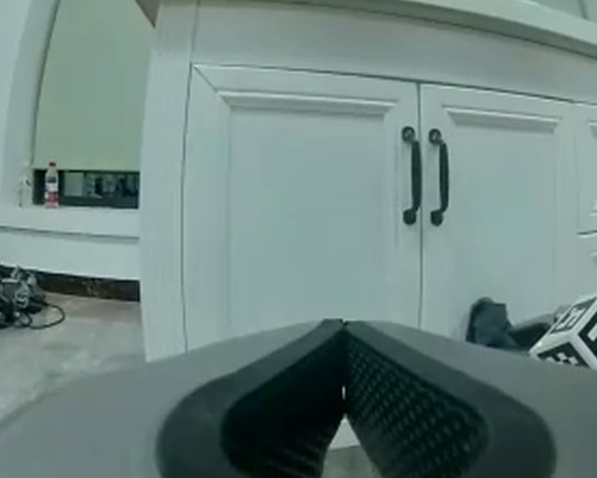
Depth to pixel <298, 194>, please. Around 371 mm.
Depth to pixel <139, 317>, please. Around 1212 mm.
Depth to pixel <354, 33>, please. Around 343 mm.
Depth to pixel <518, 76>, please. Around 372 mm.
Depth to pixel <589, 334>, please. Around 243 mm.
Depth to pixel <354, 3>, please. Around 324 mm.
